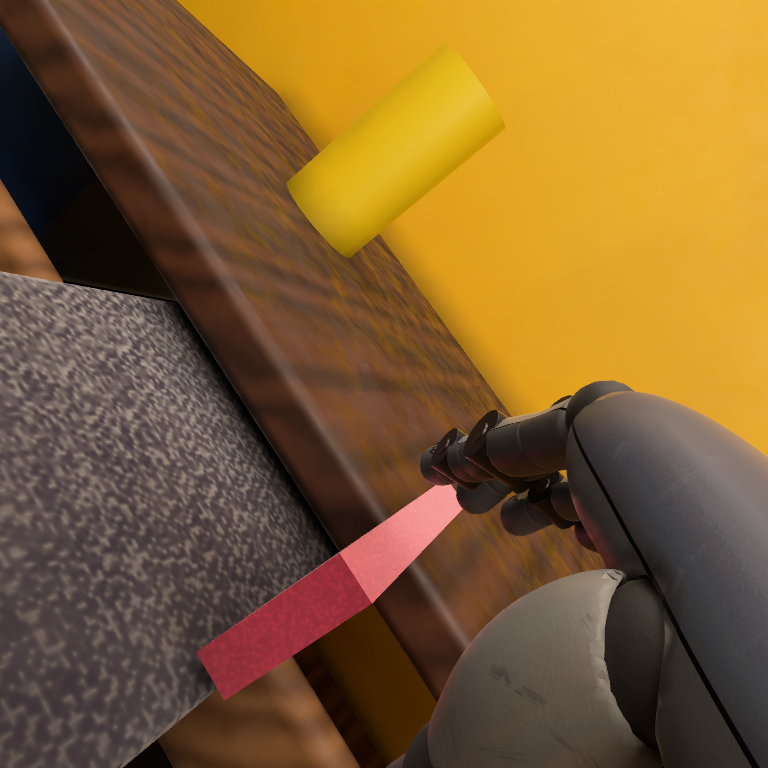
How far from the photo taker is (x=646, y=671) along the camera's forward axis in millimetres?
85

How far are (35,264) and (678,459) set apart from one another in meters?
0.454

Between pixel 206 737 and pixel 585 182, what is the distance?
935 millimetres

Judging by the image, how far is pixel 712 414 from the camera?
0.992 m

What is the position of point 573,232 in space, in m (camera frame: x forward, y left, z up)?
(1.049, -0.300, 0.240)

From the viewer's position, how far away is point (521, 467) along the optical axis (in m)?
0.165

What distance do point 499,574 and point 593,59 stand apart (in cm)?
89.2

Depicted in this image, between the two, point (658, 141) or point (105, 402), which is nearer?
point (105, 402)

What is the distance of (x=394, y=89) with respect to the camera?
689 mm

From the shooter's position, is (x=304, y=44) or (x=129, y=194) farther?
(x=304, y=44)

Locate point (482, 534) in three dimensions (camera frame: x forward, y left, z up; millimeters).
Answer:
(502, -75, -114)

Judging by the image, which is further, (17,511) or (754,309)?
(754,309)

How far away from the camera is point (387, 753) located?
1147 mm

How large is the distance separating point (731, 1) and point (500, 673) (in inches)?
46.55

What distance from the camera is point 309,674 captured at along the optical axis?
1100 mm

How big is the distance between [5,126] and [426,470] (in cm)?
82.4

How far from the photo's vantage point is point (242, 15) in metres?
1.218

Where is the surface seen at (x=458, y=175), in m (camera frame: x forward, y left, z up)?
(1.102, -0.124, 0.347)

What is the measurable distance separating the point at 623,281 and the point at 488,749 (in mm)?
1018

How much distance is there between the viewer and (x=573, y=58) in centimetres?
104.6

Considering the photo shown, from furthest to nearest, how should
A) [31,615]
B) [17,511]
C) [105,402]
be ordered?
[105,402] > [17,511] > [31,615]

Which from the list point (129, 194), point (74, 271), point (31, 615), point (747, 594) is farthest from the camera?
point (74, 271)

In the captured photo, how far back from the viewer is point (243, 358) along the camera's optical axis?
395mm
